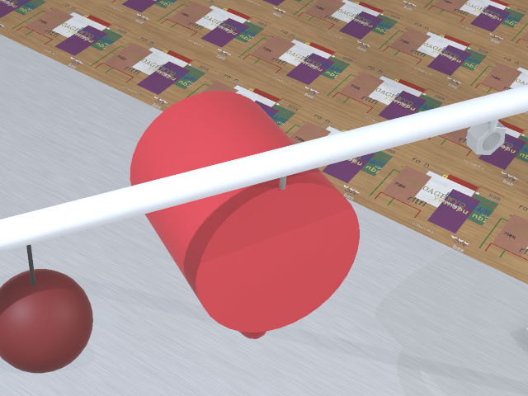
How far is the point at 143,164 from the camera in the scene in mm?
491

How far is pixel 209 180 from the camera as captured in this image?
405 millimetres

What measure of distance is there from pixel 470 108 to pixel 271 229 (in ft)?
0.34

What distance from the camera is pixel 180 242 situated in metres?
0.45

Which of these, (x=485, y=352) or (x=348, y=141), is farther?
(x=485, y=352)

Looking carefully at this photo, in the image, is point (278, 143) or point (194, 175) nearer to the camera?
point (194, 175)

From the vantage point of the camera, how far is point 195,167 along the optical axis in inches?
18.08

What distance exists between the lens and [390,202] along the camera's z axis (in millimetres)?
2090

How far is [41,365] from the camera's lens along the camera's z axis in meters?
0.40

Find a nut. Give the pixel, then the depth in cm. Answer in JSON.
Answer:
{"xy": [485, 138], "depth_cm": 47.5}

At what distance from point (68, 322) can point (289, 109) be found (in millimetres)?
1925

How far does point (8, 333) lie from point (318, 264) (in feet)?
0.47

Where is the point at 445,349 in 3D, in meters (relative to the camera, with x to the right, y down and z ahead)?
(0.140, 0.117, 0.780)

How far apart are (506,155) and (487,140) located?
70.85 inches

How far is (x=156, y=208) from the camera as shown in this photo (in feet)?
1.31

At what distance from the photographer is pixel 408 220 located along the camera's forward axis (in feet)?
6.73

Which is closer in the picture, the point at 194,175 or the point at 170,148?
the point at 194,175

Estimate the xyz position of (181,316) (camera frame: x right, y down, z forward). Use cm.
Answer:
(-6.4, 9.2, 78.7)
